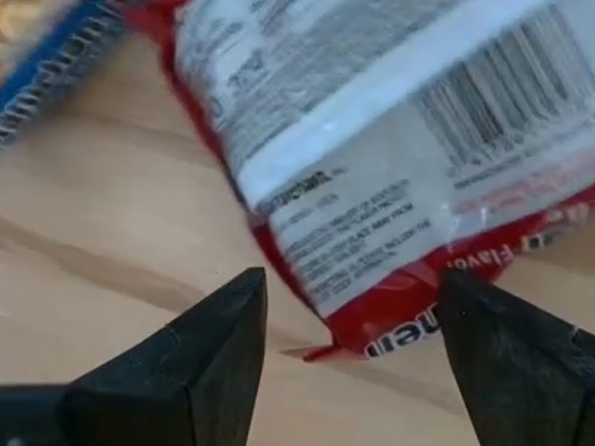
1. please estimate depth for the spot at 322,175
Approximately 4.1 inches.
2. distance camera the spot at 322,30
Somewhere near 4.0 inches.
3. What's the range from the camera to the spot at 366,282?
It's about 4.0 inches away.
4. If I'm looking through this camera, how far away is the spot at 77,158?
6.4 inches or so.
5. Quick one: depth of the spot at 319,287?
4.2 inches.
6. What distance separates the spot at 285,273 from the camera?
Around 4.4 inches.
7. How far is the spot at 31,369 from where the picture was taken?
It's 6.8 inches away.
